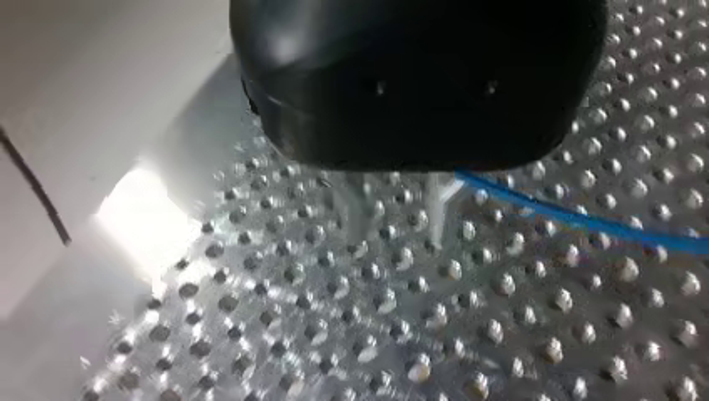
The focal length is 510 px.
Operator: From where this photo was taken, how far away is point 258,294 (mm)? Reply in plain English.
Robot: The depth is 208 mm.
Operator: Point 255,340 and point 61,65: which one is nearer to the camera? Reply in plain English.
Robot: Point 255,340 is closer to the camera.
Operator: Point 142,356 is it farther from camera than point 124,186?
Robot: Nope
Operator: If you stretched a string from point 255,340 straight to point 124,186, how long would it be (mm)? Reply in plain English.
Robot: It's about 119 mm.
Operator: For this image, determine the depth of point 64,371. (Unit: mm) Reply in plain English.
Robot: Close to 200 mm.
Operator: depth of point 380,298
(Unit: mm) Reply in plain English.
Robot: Close to 198 mm.
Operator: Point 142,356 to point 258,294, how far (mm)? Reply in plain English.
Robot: The distance is about 49 mm.
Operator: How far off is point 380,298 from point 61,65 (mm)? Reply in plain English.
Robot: My estimate is 285 mm.
